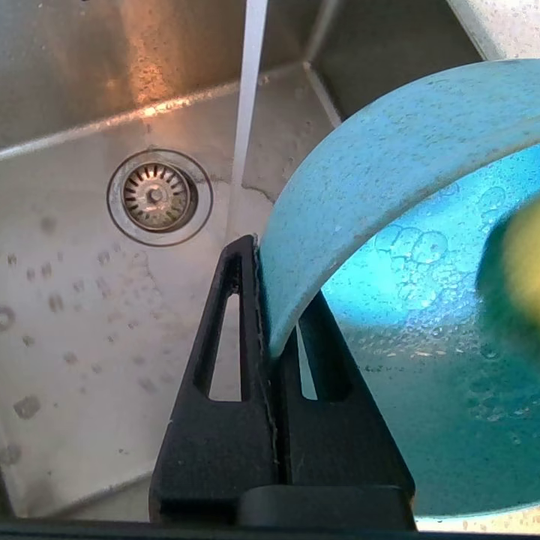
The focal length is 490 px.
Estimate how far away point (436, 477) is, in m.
0.17
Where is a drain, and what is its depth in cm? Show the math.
Position in the image: (158, 192)
Endpoints: (108, 197), (211, 197)
Span in pixels = 211 − 108 = 103 px
Actual span ≈ 11.5 cm
Depth = focal length × actual span ÷ span in pixels = 490 × 11.5 ÷ 103 = 54.7 cm
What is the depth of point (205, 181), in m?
0.55
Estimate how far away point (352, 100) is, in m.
0.53
